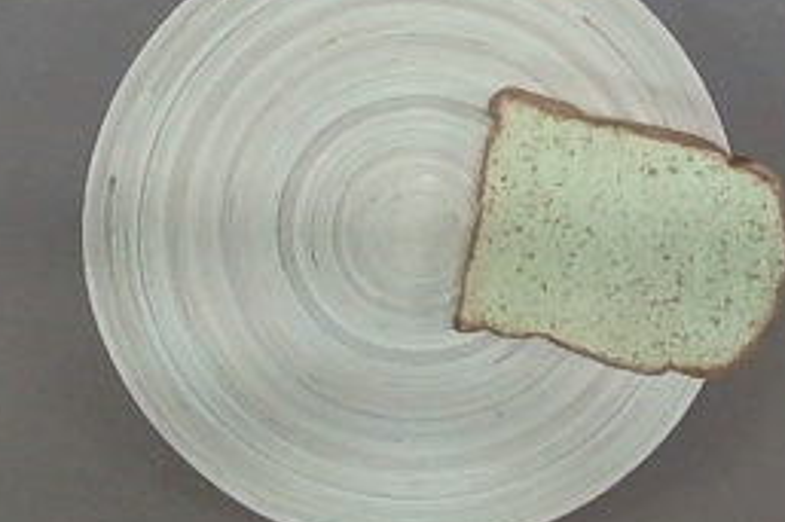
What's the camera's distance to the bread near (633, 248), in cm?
52.7 cm

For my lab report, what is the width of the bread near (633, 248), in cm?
13.7 cm

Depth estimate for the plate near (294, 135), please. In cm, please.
55.3 cm

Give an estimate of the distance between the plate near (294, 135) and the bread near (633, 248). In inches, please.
6.5 in

